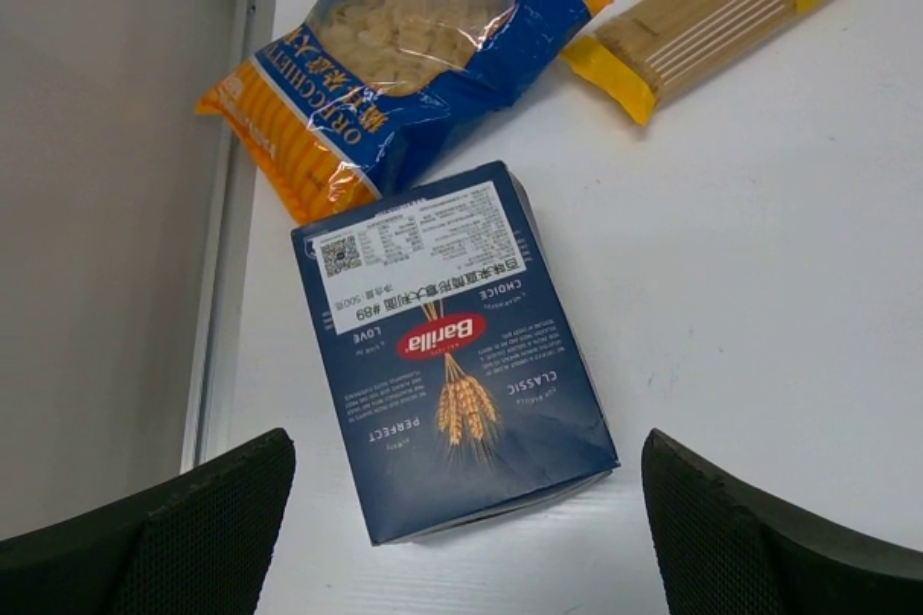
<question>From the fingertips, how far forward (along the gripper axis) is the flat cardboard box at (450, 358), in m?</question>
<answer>That'd be 0.132 metres.</answer>
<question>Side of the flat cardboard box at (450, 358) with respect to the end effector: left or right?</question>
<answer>Should be left.</answer>
